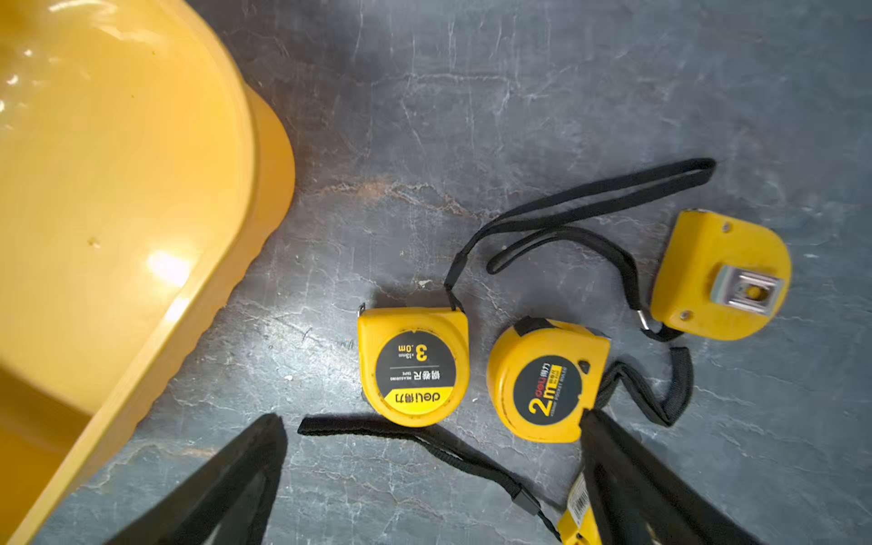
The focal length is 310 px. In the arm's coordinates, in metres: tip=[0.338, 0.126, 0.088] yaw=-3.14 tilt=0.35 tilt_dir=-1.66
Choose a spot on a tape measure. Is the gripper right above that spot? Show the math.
Tape measure: at (413, 343)
Going straight down, the gripper lands at: (428, 364)
Error right in the picture ≈ -0.008 m
Error up in the picture ≈ 0.009 m
Picture right, in the arm's axes = (cos(yaw), sin(yaw)) = (cos(-3.14), sin(-3.14)) = (-1.000, -0.002)
Picture up, in the arm's axes = (-sin(yaw), cos(yaw)) = (0.002, -1.000)
Move = error right * picture right + error up * picture up = -0.008 * (-1.000, -0.002) + 0.009 * (0.002, -1.000) = (0.008, -0.009) m
Target = tip + move = (0.338, 0.126) + (0.008, -0.009) = (0.346, 0.117) m
Length of the move = sqrt(0.008^2 + (-0.009)^2) = 0.012 m
Lined up (within 0.02 m)? 0.012 < 0.02, so yes
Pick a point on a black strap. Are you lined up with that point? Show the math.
Black strap: at (468, 460)
Going straight down, the gripper lands at: (428, 364)
Error right in the picture ≈ 0.025 m
Error up in the picture ≈ -0.069 m
Picture right, in the arm's axes = (cos(yaw), sin(yaw)) = (cos(-3.14), sin(-3.14)) = (-1.000, -0.002)
Picture up, in the arm's axes = (-sin(yaw), cos(yaw)) = (0.002, -1.000)
Move = error right * picture right + error up * picture up = 0.025 * (-1.000, -0.002) + (-0.069) * (0.002, -1.000) = (-0.025, 0.069) m
Target = tip + move = (0.338, 0.126) + (-0.025, 0.069) = (0.313, 0.195) m
Length of the move = sqrt((-0.025)^2 + 0.069^2) = 0.073 m
Lined up (within 0.02 m)? 0.073 >= 0.02, so no
